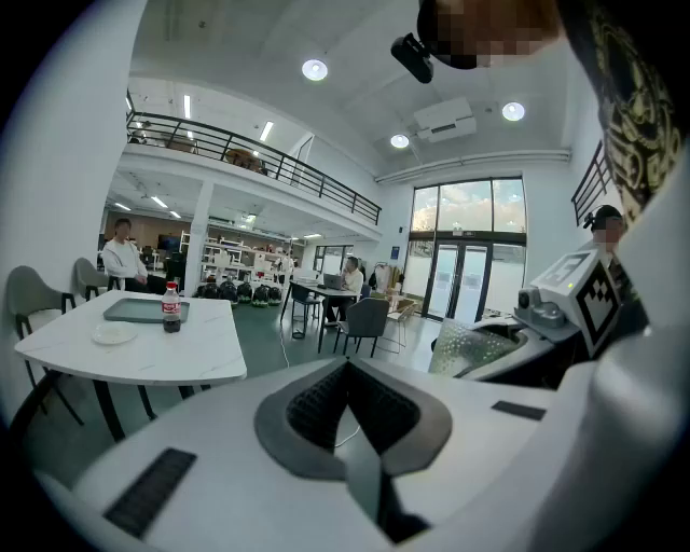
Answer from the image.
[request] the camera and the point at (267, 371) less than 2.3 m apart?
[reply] yes
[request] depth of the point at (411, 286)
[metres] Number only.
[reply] 4.924
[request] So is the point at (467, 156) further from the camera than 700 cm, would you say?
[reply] no
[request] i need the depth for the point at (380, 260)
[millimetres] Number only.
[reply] 5574
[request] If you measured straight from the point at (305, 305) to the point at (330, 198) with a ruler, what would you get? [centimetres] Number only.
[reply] 330.3
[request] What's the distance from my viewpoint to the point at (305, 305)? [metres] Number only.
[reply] 2.673
